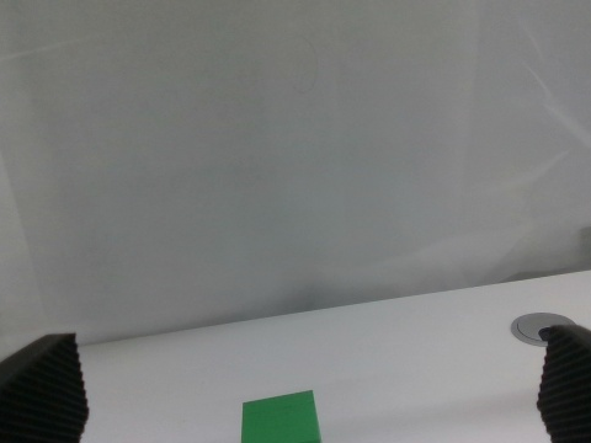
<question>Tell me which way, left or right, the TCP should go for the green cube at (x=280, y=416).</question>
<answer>left</answer>
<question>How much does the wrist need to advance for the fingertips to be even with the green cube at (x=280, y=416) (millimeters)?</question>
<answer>approximately 212 mm</answer>
